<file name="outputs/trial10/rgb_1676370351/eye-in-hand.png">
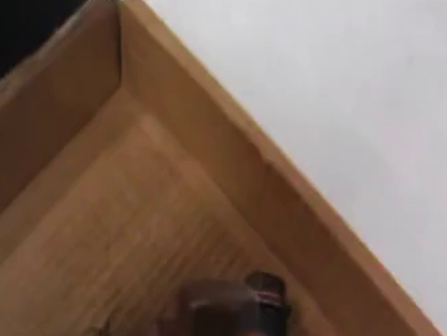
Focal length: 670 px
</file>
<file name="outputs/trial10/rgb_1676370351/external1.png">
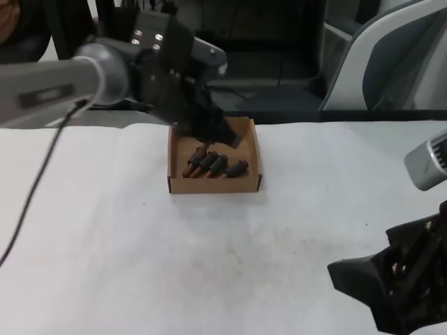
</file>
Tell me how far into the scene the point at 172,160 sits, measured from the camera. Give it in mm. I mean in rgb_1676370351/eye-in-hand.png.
227 millimetres
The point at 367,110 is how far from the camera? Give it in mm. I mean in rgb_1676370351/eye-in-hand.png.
238 millimetres
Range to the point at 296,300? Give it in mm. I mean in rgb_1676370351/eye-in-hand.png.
211 millimetres
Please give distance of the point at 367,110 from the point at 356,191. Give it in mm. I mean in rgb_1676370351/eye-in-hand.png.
31 millimetres
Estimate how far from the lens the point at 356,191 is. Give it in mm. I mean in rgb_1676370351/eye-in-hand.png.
228 millimetres
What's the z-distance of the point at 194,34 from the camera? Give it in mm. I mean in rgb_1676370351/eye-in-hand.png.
243 millimetres
